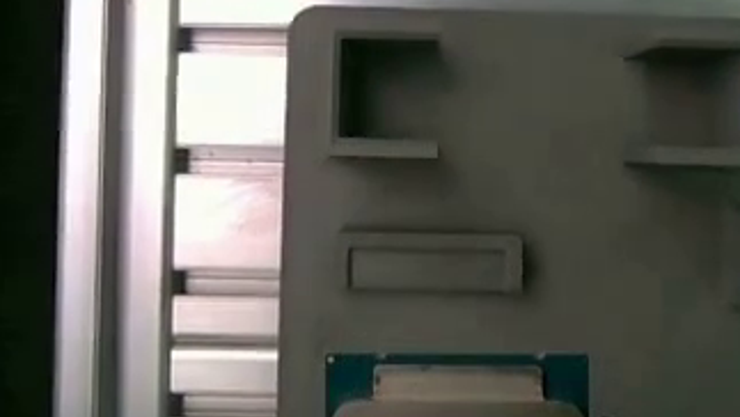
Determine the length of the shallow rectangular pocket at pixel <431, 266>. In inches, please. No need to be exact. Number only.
2

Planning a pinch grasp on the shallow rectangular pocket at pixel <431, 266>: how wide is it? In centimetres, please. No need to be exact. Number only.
2

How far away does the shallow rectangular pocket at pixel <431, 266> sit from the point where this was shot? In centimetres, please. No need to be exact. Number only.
28

